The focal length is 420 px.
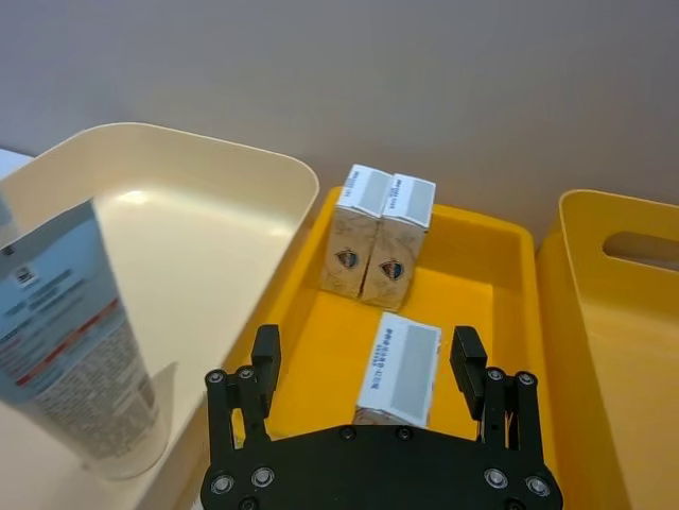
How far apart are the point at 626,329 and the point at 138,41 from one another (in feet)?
1.694

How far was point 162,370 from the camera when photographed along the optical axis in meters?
0.317

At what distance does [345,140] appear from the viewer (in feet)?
1.232

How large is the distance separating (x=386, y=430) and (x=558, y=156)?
0.955ft

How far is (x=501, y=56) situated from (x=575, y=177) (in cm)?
11.7

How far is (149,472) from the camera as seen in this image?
26.5cm

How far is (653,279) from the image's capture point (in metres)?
0.365

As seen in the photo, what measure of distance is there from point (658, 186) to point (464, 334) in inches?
10.54

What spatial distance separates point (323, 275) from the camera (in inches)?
14.37

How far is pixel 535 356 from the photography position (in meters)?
0.269

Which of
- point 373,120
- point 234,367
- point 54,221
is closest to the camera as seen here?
point 54,221

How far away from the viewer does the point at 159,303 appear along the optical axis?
0.361 meters

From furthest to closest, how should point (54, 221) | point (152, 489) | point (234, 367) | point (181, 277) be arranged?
1. point (181, 277)
2. point (234, 367)
3. point (152, 489)
4. point (54, 221)

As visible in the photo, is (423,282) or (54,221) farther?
(423,282)

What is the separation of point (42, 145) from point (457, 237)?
0.488 metres

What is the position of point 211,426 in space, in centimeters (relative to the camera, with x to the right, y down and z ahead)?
(-4.0, 5.3, 12.9)

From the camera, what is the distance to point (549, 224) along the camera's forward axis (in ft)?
1.213

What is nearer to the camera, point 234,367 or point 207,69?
point 234,367

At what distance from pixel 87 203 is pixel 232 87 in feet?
0.759

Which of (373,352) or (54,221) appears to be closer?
(54,221)

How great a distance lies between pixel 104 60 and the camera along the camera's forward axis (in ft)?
1.286

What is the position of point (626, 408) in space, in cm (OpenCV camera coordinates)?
(22.7, 12.2, 32.8)

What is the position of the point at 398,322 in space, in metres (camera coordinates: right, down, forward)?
(0.032, 0.038, 0.236)
